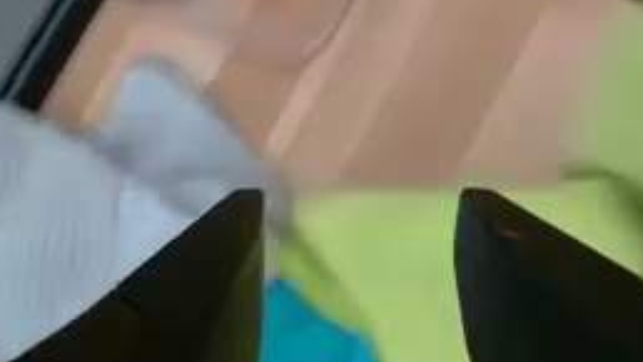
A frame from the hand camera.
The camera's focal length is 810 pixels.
1. I'd like to know the distance between the spot at (36, 275) and the spot at (552, 240). Report lengths in inches. A rough figure will do.
Around 13 inches.
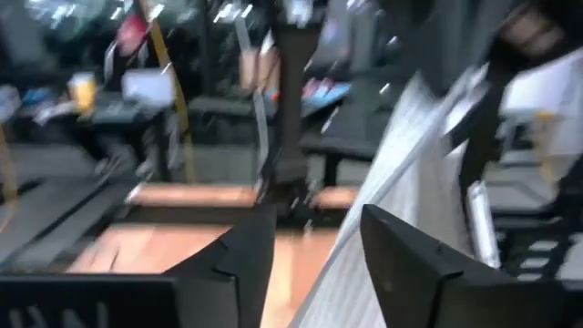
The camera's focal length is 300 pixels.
2. I'd like to know the distance between the spot at (84, 51) and the spot at (373, 271). Report lengths in inches. A rough figure will do.
Around 122 inches.
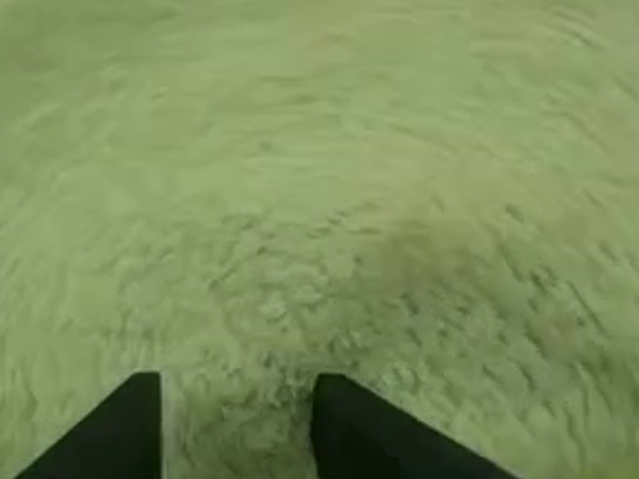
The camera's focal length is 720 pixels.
3. I'd like to know the distance between the spot at (58, 45) and the spot at (1, 291). Report lengths in inches. A rough figure will do.
Around 2 inches.
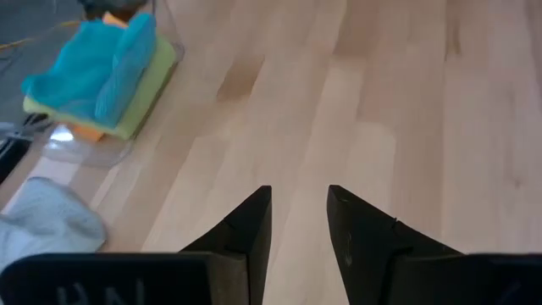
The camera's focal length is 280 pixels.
4. I'd like to know the distance between the spot at (454, 61) and the spot at (529, 30). Report lengths in inches. A rough figure will do.
Around 4 inches.
